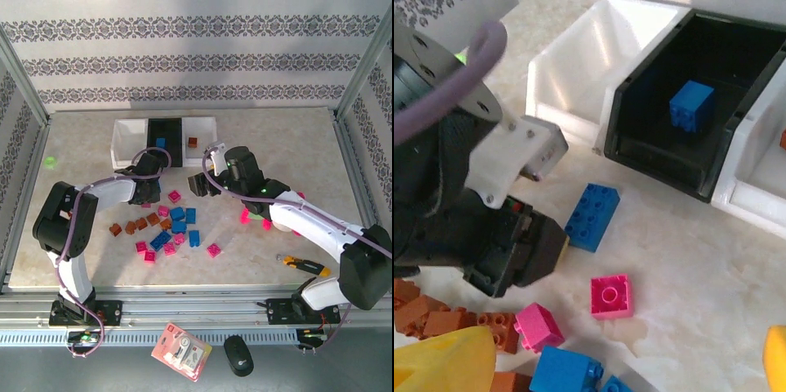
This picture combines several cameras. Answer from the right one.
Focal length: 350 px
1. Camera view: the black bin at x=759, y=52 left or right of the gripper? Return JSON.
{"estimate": "right"}
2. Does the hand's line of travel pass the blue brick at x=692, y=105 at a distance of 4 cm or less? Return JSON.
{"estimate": false}
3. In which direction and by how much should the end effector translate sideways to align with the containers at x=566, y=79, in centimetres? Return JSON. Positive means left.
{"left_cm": 7.3}
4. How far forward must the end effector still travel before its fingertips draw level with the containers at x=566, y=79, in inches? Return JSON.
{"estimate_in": 14.9}
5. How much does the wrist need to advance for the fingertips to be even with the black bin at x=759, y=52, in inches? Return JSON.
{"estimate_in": 12.4}
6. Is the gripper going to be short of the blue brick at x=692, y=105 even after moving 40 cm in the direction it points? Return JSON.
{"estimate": false}
